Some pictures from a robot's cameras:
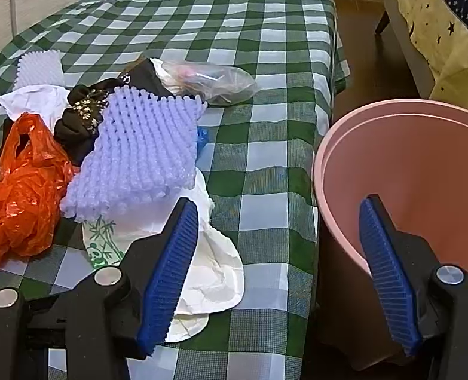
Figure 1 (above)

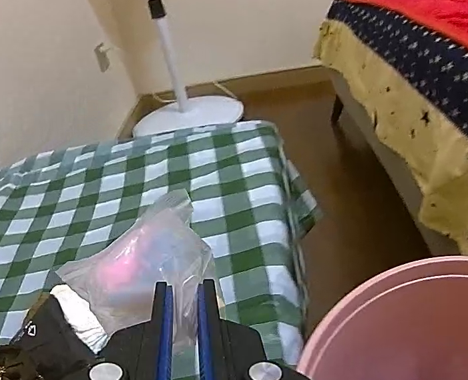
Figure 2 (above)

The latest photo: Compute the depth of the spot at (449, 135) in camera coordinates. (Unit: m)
0.442
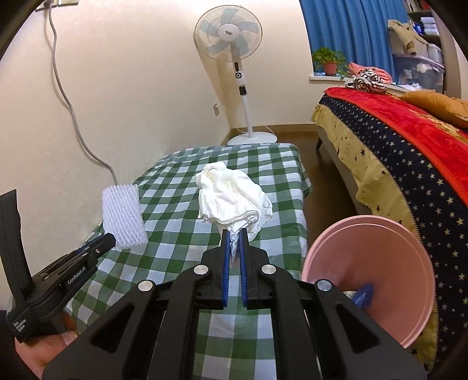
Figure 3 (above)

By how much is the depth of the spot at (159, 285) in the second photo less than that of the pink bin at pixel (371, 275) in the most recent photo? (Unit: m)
0.157
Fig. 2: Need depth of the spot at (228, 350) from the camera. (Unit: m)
0.090
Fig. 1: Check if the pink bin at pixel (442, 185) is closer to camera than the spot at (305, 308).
no
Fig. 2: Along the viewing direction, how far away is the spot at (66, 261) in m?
0.384
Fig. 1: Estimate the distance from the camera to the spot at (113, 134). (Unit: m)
0.256
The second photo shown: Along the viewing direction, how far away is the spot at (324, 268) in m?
0.822
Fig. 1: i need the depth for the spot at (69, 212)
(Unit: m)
0.206
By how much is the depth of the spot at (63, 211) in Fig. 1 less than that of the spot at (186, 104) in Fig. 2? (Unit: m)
1.196
